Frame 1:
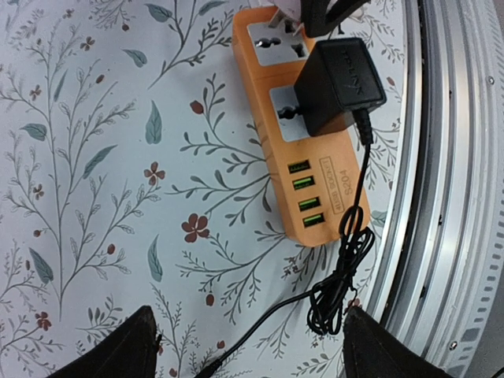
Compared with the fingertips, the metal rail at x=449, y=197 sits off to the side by 17.0 cm to the right.
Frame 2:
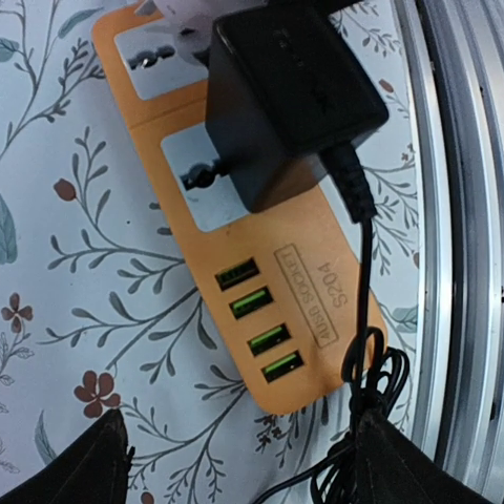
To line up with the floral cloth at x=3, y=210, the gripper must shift left.
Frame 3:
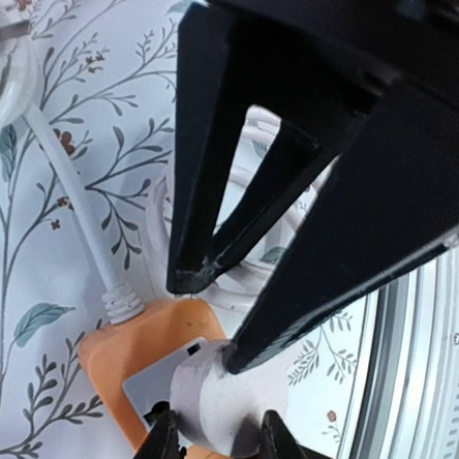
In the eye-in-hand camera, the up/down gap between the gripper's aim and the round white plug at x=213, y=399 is 1.3 cm up.
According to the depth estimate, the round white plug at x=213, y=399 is 8.6 cm from the camera.
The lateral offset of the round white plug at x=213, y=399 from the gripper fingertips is 0.2 cm to the left.
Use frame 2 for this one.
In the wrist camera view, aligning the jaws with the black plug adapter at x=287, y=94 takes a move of 0.8 cm to the right and 8.6 cm up.
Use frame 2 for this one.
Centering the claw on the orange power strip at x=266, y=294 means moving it 0.7 cm to the right and 3.0 cm up.
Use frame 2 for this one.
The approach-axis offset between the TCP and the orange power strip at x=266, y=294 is 2.7 cm.
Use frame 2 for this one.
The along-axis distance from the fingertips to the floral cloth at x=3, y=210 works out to 6.1 cm.
